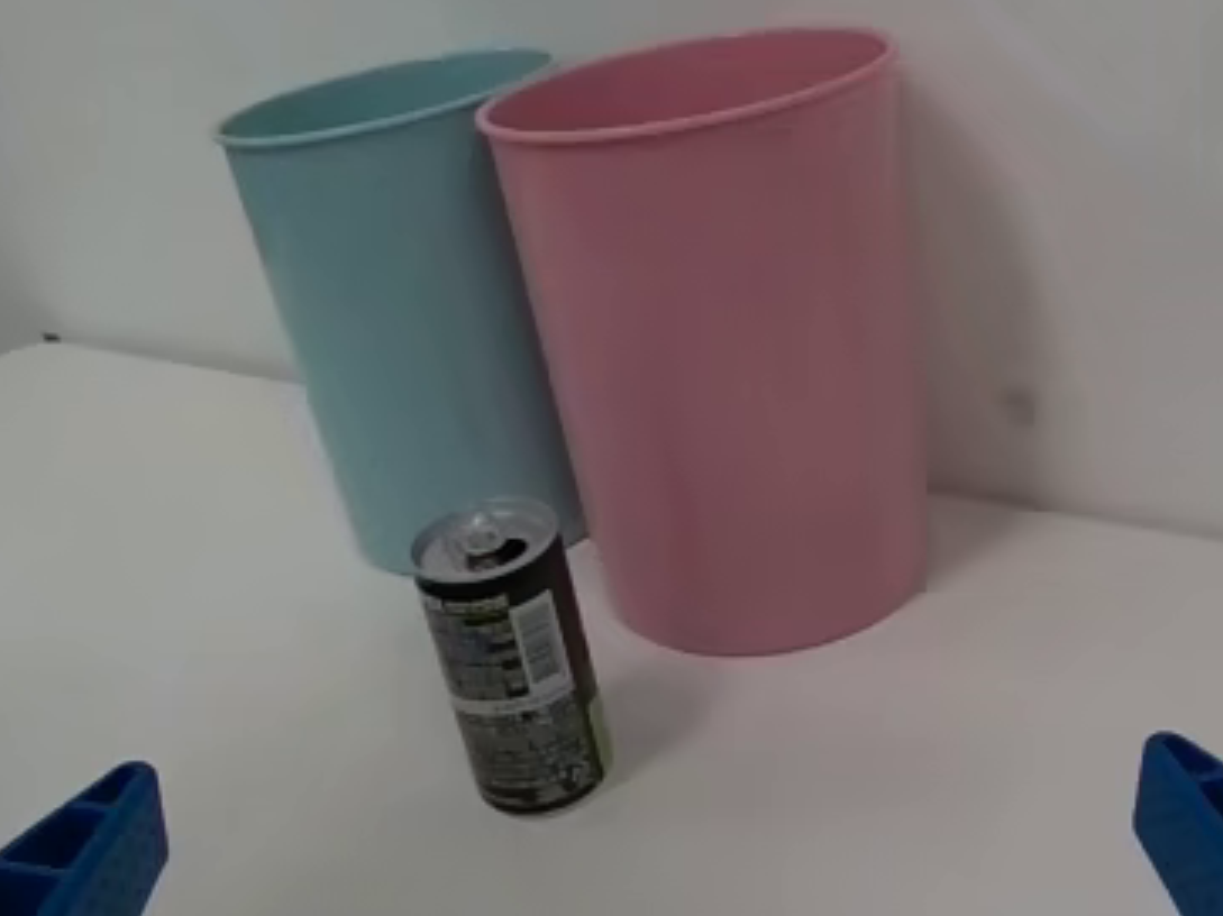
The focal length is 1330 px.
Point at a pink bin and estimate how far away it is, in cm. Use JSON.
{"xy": [722, 294], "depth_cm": 47.1}
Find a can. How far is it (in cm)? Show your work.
Pixel: (503, 611)
Opposite edges: (474, 511), (561, 805)
Span in the image = sqrt((561 - 474)^2 + (805 - 511)^2) = 307 px
True span ≈ 10.9 cm
Distance from the camera = focal length * true span / span in the image = 1330 * 10.9 / 307 = 47.2 cm
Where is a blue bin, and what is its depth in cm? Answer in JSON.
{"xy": [385, 237], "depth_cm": 55.7}
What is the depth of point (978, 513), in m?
0.609
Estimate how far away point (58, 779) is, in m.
0.545
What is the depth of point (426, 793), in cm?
49.7
